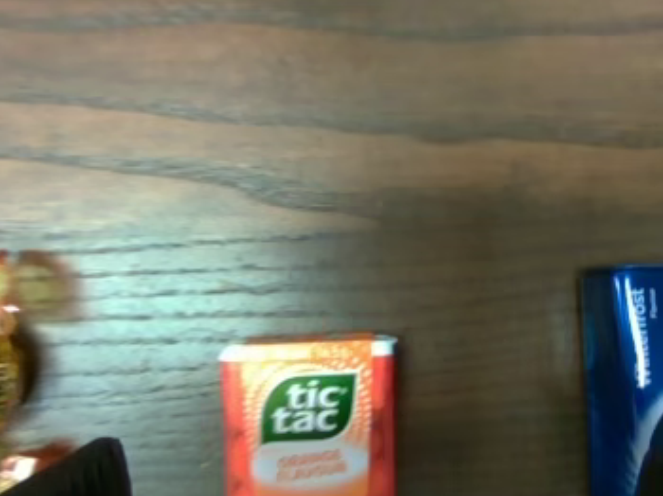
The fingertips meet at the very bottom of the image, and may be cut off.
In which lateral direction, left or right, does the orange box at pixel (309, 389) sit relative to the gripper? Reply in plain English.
Relative to my fingers, the orange box at pixel (309, 389) is on my left.
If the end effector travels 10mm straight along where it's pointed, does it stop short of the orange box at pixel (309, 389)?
yes
